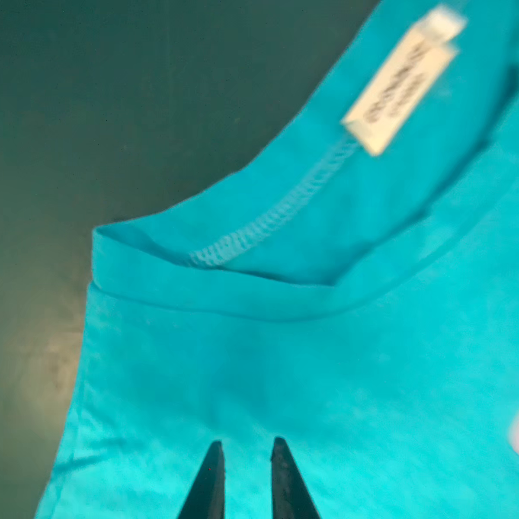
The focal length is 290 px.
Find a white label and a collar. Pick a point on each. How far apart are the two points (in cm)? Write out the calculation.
White label: pixel (398, 85), depth ~ 9.8 cm
Collar: pixel (241, 296), depth ~ 10.6 cm
Offset in the image plane ~ 8.6 cm
Depth offset = 10.6 - 9.8 = 0.8 cm
Straight-line distance = sqrt(offset in the image plane**2 + depth offset**2) = sqrt(8.6**2 + 0.8**2) = 8.6 cm
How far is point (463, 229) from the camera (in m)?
0.11
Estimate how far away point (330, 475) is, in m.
0.12
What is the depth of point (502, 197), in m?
0.11
